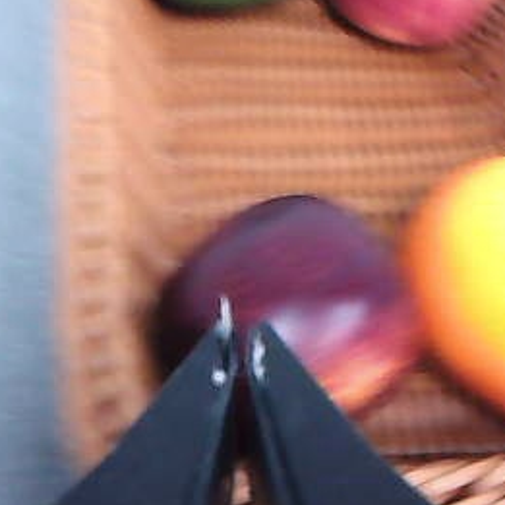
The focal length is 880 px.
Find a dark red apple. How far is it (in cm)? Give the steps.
Position in the image: (298, 264)
Edges: (181, 267), (414, 323)
Size in pixels = sqrt((414 - 181)^2 + (323 - 267)^2) = 240 px
Real size ≈ 6.0 cm
Distance = focal length * real size / size in pixels = 880 * 6.0 / 240 = 22.0 cm
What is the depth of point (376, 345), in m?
0.21
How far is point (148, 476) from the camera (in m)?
0.09
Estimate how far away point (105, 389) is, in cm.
19.6
